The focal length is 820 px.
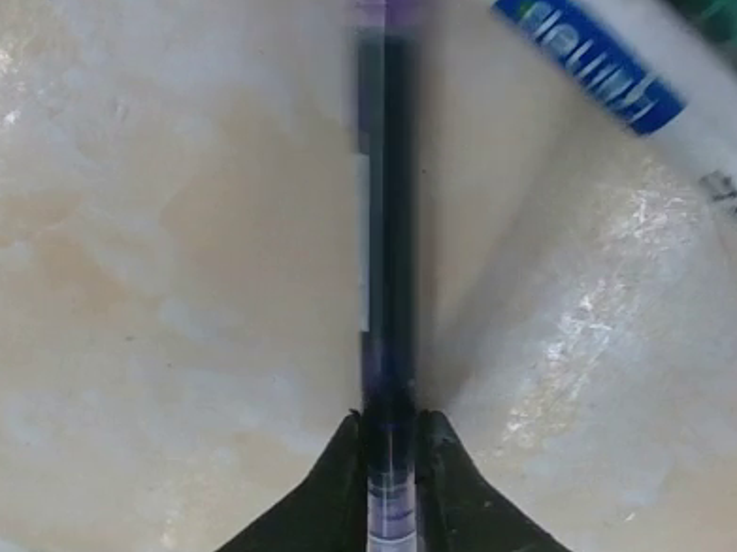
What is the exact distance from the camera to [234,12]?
0.12 meters

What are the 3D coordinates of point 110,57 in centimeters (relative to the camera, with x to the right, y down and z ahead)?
(-3.9, -3.3, 12.5)

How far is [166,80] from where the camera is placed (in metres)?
0.13

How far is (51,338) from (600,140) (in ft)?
0.33

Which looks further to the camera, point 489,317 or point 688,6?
point 489,317

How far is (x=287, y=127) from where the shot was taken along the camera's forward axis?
0.13 m

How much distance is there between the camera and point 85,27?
0.12 meters

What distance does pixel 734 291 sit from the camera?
135 millimetres

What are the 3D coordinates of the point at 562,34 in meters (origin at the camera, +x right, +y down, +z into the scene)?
(0.025, -0.031, 0.106)

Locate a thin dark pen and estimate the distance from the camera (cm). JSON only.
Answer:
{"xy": [391, 213], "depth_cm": 13.2}

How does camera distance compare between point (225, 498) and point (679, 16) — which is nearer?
point (679, 16)

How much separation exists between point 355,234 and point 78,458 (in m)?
0.07

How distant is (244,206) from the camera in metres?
0.13

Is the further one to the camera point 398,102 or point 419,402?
point 419,402

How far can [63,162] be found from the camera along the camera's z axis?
13.3 cm

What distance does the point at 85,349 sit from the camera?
148mm

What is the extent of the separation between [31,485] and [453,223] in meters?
0.10
